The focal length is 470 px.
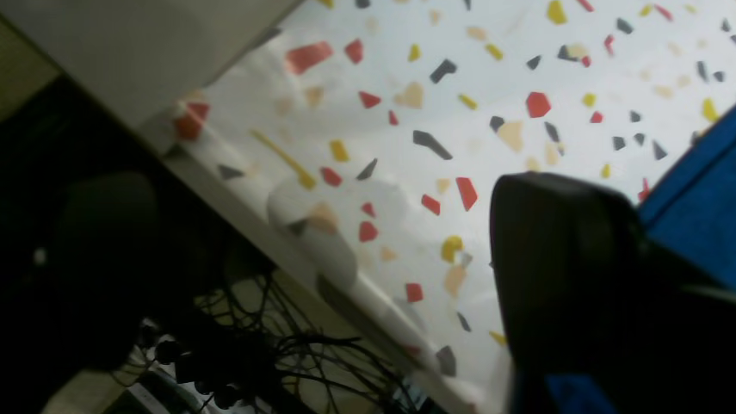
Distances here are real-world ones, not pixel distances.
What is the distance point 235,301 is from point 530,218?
2.948 ft

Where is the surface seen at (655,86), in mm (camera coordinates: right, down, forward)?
(147, -62, 256)

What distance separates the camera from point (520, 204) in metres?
0.085

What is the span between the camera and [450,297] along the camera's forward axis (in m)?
0.184

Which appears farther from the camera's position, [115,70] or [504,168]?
[504,168]

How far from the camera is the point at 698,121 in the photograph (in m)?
0.260

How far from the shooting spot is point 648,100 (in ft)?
0.827

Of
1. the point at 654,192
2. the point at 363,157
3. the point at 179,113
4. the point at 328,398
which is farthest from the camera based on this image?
the point at 328,398

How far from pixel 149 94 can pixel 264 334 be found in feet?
2.631

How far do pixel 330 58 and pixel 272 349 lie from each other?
0.811 meters

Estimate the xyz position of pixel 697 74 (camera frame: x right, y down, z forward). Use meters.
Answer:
(0.175, -0.070, 0.266)

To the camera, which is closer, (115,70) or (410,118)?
(115,70)

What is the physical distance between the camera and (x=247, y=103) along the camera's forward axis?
167mm

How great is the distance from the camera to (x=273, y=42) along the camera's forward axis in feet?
0.574

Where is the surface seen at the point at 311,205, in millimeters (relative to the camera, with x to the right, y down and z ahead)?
(-20, -1, 162)

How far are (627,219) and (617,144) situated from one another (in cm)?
19.1

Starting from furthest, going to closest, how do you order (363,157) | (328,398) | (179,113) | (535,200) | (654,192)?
(328,398) → (654,192) → (363,157) → (179,113) → (535,200)

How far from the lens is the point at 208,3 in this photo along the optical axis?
187mm

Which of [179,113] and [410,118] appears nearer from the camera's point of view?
[179,113]

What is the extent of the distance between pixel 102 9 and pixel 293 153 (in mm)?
91

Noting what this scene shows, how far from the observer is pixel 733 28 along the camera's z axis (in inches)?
11.16

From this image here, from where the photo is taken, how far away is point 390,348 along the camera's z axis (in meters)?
0.172

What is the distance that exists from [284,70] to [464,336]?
0.398 ft
